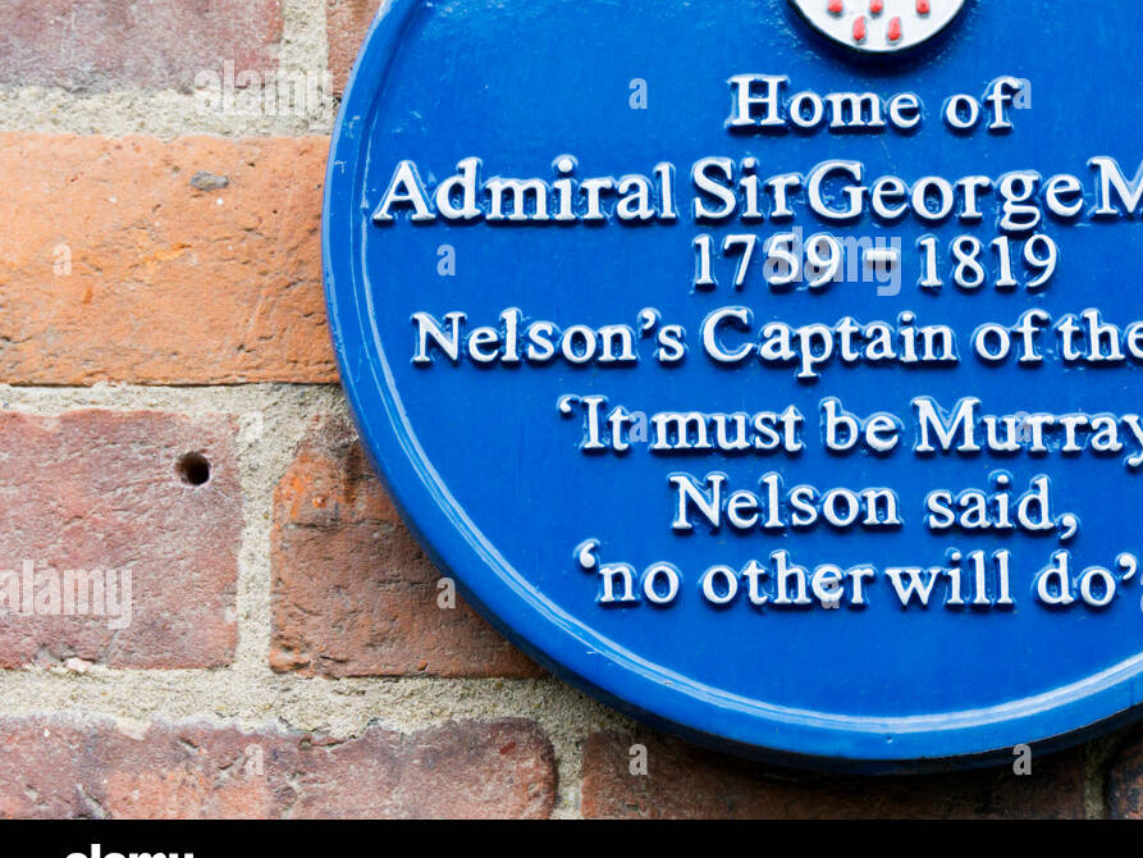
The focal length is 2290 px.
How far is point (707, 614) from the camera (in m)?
0.549
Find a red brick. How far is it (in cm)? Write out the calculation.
Pixel: (808, 790)
Edges: (583, 780), (1082, 795)
Apparent span = √((1082 − 583)² + (795 − 780)²) = 499 px
Real span ≈ 12.5 cm
Depth = focal length × real span / apparent span = 2290 × 12.5 / 499 = 57.4 cm
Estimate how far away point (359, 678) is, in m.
0.577
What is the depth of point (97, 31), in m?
0.605
